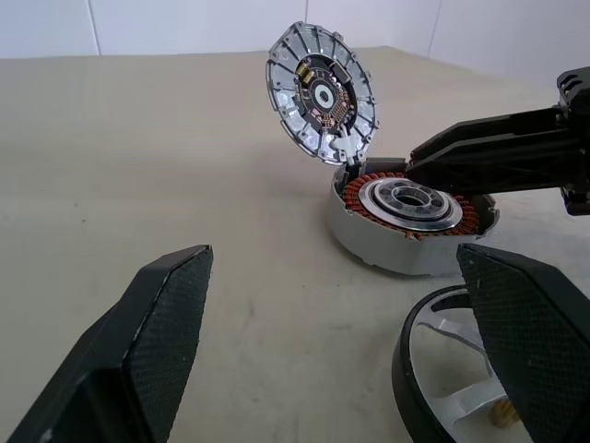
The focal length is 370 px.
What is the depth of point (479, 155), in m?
0.173
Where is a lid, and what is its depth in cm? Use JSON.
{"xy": [320, 94], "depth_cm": 23.0}
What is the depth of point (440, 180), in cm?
18.8
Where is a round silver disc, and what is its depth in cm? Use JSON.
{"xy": [404, 203], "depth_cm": 21.6}
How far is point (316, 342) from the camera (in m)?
0.152
